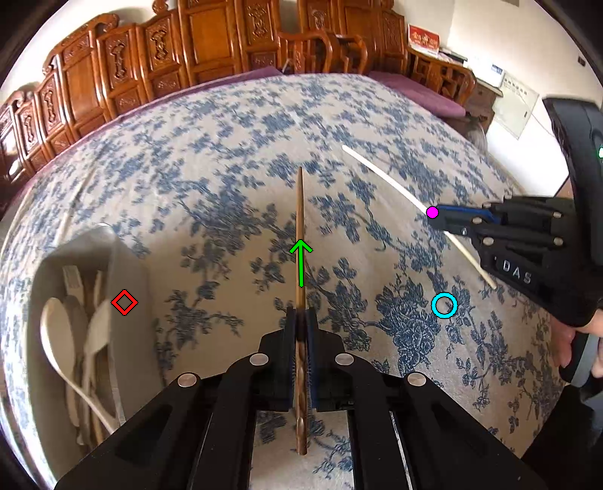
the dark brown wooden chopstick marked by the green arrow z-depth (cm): 15.6
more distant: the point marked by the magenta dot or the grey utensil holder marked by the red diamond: point marked by the magenta dot
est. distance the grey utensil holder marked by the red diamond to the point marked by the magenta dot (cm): 23.3
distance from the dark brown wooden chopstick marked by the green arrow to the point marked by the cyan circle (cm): 12.6
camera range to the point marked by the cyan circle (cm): 15.9
